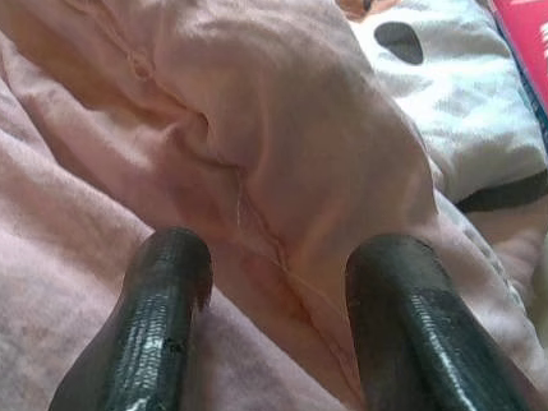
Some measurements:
Q: Find the distance between point <326, 239> and the camera. (in centimeters) A rough figure will do. Answer in a sentence.
A: I'd estimate 12cm.
Q: How big is the depth gap between point <247, 69> and point <101, 370> in centimeters? A rough figure will do. Tell me briefly.
A: Roughly 5cm.
Q: How far off is point <208, 322> from whoever took this picture in centimeters? A rough figure will do. Answer in a sentence.
A: I'd say 10cm.
Q: From where this photo was taken, how far away is point <521, 262> in centimeters? A rough figure will do. Tell me briefly.
A: Estimated at 17cm.
Q: Tell me the distance between the camera and point <7, 151>. (in centimeters) A rough figure will do. Tell me briefly.
A: 11cm.
Q: Point <537, 250> — depth in centimeters? A rough figure will do. Tell me briefly.
A: Approximately 17cm.
